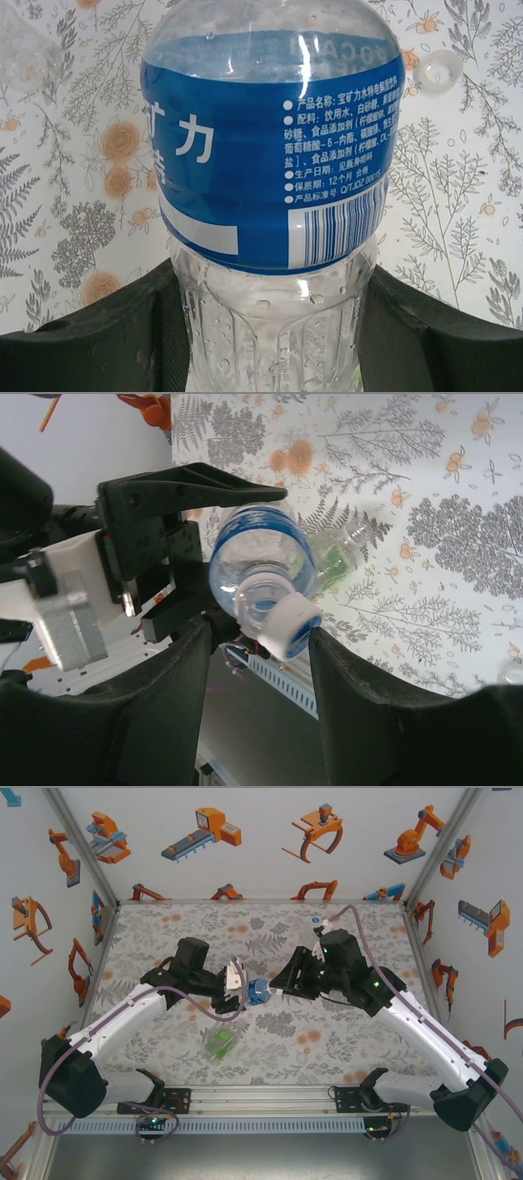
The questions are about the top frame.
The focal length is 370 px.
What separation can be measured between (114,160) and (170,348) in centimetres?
29.5

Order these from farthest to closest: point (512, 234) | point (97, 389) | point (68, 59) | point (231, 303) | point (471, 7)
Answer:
1. point (68, 59)
2. point (471, 7)
3. point (512, 234)
4. point (231, 303)
5. point (97, 389)

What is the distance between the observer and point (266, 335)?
0.335 ft

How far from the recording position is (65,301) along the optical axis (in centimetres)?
34.6

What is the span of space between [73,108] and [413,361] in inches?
15.99

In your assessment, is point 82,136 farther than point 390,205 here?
Yes

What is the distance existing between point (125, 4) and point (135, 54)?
0.202 ft

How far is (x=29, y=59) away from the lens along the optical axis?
39.2 cm

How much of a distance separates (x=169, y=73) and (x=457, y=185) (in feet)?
0.949

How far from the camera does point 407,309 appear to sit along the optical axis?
83 mm

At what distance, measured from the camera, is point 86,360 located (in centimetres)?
6.2

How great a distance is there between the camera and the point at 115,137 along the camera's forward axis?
0.371 metres

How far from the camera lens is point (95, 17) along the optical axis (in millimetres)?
406

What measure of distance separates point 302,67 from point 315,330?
2.82 inches

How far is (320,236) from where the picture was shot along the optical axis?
83mm

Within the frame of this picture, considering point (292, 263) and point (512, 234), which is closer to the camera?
point (292, 263)

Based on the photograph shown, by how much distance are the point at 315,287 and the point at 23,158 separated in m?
0.394

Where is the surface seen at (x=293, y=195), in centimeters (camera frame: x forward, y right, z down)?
(7.6, 0.7, 0.0)

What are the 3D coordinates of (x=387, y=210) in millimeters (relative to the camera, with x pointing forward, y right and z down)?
(308, 105, 12)

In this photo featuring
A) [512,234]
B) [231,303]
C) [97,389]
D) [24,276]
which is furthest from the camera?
[24,276]

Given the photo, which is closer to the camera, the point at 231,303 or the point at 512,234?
the point at 231,303

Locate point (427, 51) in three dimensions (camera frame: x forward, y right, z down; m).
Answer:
(0.329, 0.147, -0.127)

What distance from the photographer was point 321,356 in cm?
11.2
